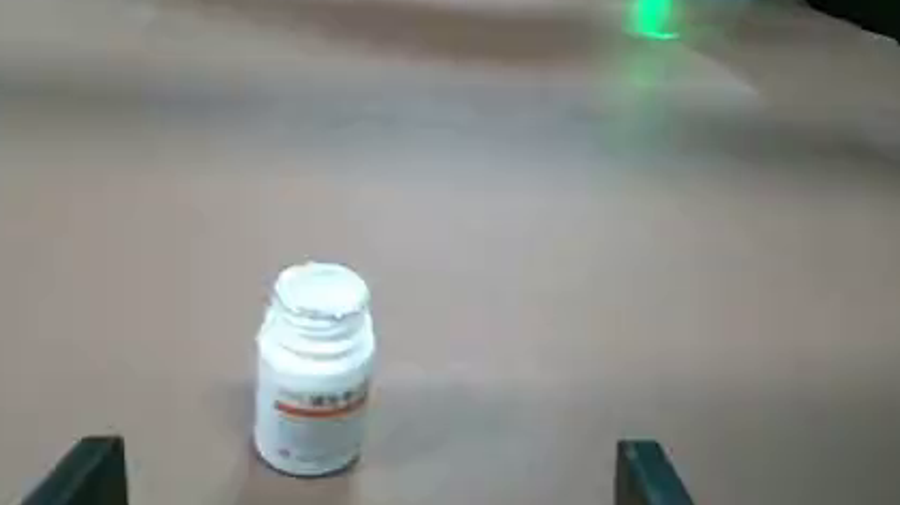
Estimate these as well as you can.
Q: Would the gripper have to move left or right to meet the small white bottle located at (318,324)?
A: left
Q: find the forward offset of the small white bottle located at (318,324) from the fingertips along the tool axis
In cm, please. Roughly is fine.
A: 7
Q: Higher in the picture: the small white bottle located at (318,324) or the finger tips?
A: the small white bottle located at (318,324)
